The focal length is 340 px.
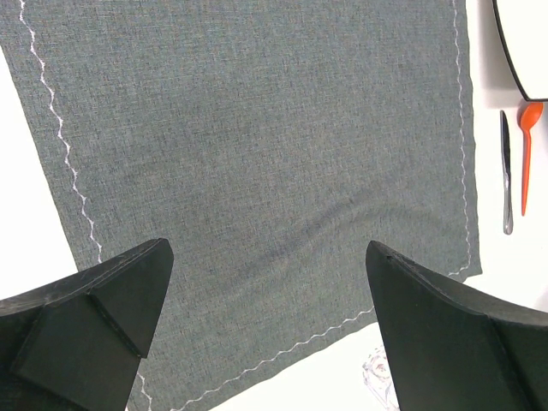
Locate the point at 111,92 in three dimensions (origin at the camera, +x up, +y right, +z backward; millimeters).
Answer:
(97, -140, -279)

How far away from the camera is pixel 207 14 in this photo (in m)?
0.302

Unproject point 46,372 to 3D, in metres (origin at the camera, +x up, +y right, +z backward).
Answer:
(-0.036, -0.050, -0.072)

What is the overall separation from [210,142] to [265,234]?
0.108m

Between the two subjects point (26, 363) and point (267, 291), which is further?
point (267, 291)

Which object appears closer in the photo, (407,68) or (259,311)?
(259,311)

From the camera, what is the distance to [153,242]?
13.4cm

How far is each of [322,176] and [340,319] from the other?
17.6cm

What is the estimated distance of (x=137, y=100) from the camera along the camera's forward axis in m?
0.288

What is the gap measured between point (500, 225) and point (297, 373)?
1.237ft

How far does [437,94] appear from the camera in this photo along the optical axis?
42.2 cm

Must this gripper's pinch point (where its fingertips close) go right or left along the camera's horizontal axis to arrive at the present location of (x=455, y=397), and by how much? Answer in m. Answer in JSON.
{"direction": "right", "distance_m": 0.046}

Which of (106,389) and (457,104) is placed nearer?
(106,389)

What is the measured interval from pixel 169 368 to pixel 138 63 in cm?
28.7

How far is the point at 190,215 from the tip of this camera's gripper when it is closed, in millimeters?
187

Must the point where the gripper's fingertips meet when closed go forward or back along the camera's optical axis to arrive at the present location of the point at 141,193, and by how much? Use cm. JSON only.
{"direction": "forward", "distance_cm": 15.0}

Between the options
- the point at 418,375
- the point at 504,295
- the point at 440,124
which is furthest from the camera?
the point at 504,295

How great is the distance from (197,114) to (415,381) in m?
0.279

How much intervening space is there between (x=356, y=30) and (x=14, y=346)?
0.398 metres

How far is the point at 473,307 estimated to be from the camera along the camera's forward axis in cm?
7.5

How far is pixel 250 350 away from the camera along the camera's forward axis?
36.2 centimetres

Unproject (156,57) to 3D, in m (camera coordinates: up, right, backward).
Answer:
(0.131, -0.106, -0.290)

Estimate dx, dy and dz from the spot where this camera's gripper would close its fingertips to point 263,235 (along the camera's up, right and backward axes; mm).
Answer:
(-11, -11, -202)

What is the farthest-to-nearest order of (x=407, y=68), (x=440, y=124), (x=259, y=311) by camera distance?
(x=440, y=124), (x=407, y=68), (x=259, y=311)

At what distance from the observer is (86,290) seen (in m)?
0.087

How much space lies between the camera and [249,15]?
1.040ft

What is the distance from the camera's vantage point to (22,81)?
0.254m
